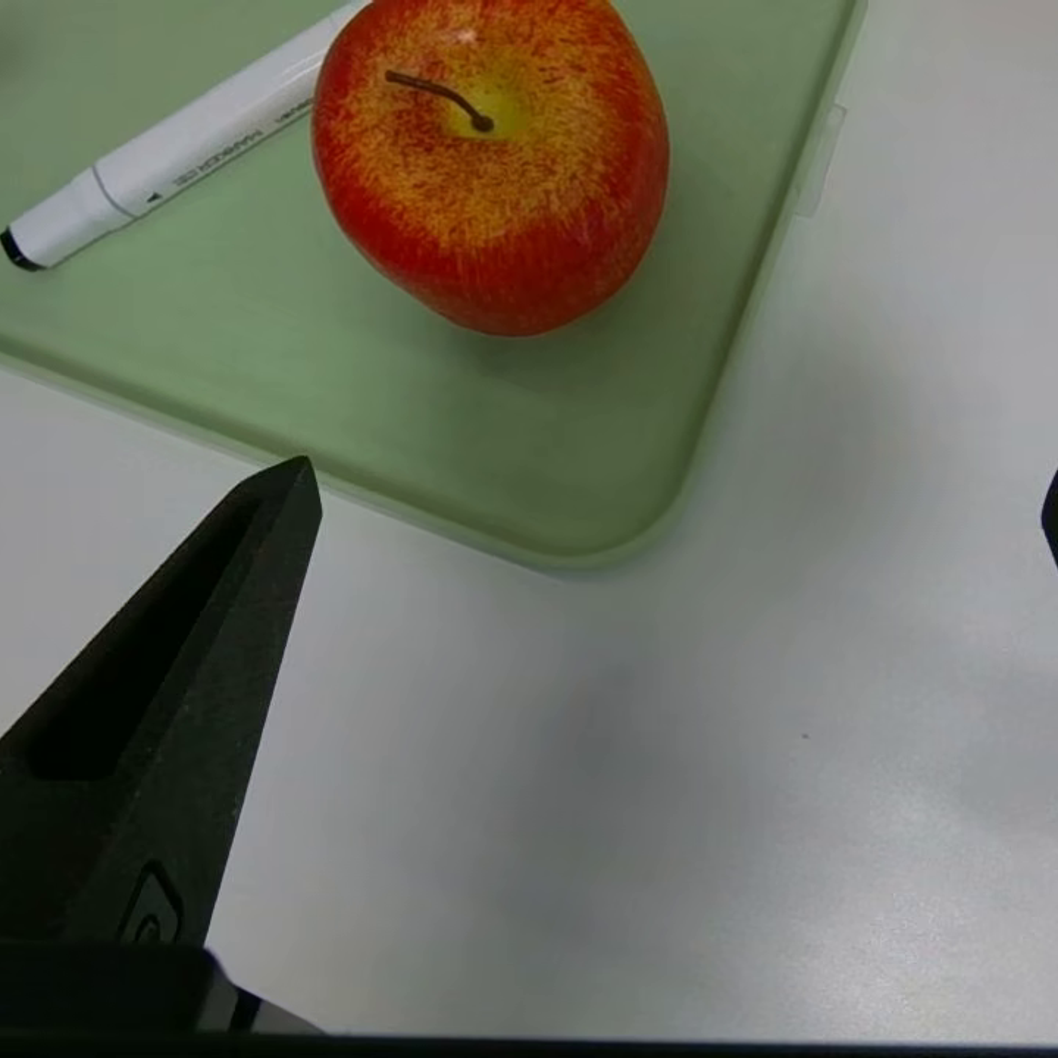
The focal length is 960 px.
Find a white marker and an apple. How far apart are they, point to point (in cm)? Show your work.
White marker: at (257, 100), depth ≈ 26.2 cm
Apple: at (487, 97), depth ≈ 19.9 cm
Gap in the image plane ≈ 7.6 cm
Depth gap = 26.2 - 19.9 = 6.3 cm
Straight-line distance = √(gap in the image plane² + depth gap²) = √(7.6² + 6.3²) = 9.9 cm
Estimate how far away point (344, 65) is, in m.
0.196
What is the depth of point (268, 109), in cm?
26.5
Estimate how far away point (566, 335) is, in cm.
25.8
